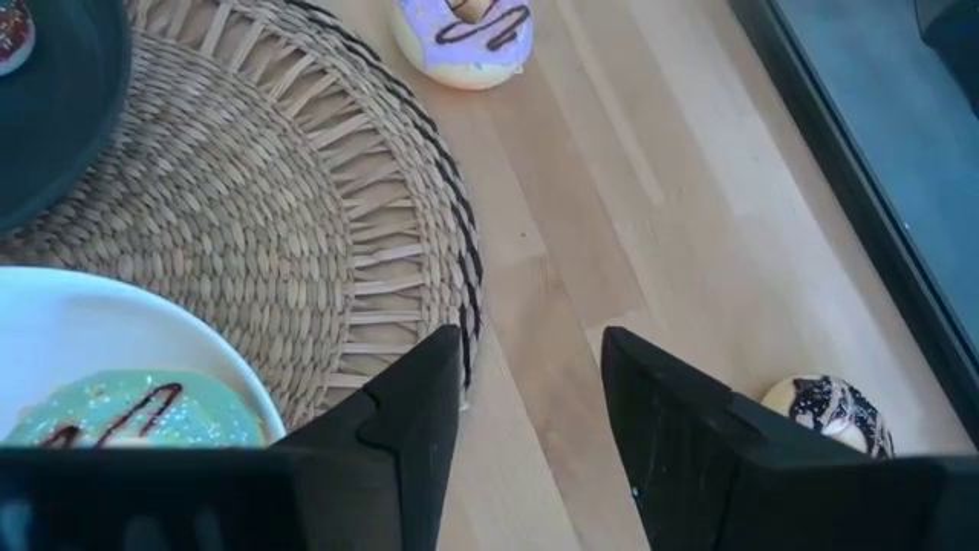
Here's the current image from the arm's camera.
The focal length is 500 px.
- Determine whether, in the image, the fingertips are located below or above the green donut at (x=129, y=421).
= Above.
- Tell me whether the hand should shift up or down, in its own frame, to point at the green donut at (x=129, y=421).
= down
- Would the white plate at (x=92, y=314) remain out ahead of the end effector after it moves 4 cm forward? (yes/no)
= Yes.
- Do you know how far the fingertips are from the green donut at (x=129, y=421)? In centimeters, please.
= 14.5
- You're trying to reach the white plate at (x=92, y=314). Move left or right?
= left
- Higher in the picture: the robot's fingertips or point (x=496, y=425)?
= The robot's fingertips.
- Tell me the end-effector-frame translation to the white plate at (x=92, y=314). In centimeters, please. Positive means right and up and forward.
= -16.5, -2.7, 7.8
